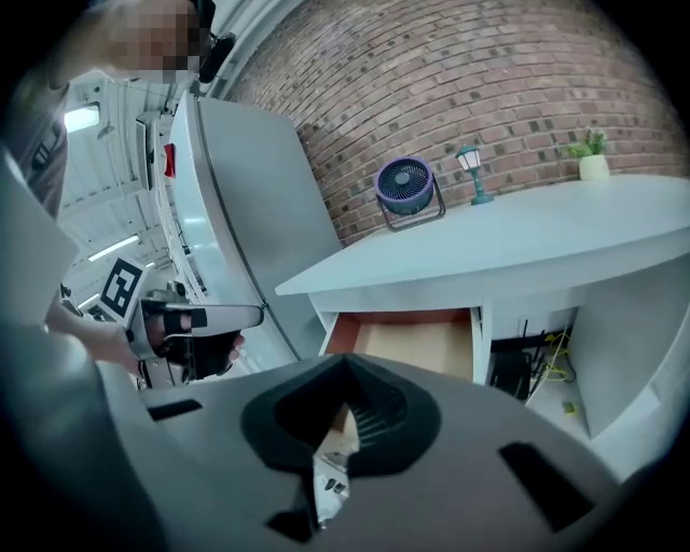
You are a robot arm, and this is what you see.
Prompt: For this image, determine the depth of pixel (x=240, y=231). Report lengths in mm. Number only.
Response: 423

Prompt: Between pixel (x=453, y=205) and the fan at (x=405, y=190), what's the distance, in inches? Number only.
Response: 13.2

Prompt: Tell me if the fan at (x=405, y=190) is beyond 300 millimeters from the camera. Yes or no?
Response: Yes.

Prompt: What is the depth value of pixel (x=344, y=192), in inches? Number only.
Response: 30.0

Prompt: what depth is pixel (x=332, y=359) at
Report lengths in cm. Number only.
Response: 10.1

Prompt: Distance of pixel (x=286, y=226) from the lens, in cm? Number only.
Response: 56.3

